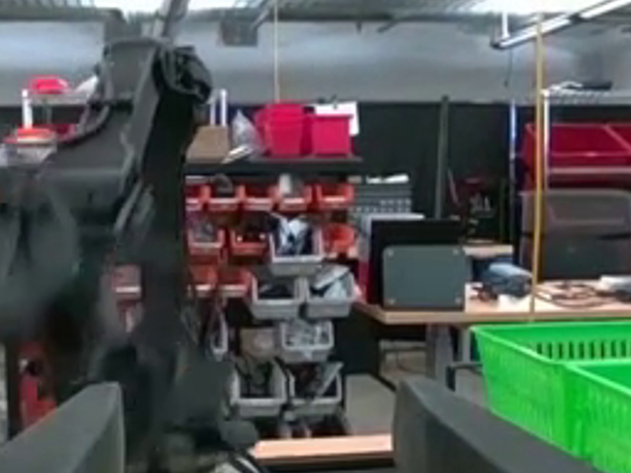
distance camera to pixel (x=384, y=95): 17 ft
depth to pixel (x=285, y=328): 8 ft
farthest of pixel (x=253, y=219) and pixel (x=342, y=58): pixel (x=342, y=58)
pixel (x=562, y=226) distance to camera: 11 ft
range to pixel (x=300, y=199): 8 ft
depth of pixel (x=293, y=16): 17 ft
